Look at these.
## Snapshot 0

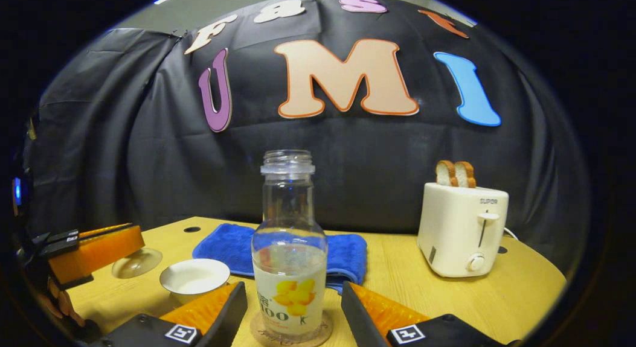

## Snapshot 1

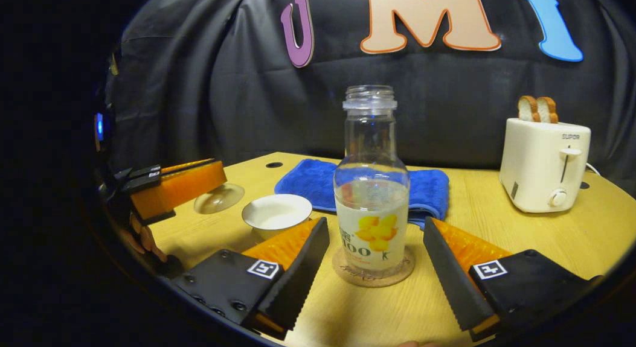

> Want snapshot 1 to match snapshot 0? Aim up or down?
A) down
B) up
B) up
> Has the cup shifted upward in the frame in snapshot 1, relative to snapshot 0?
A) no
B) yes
B) yes
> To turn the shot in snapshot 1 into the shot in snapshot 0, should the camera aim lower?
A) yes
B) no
B) no
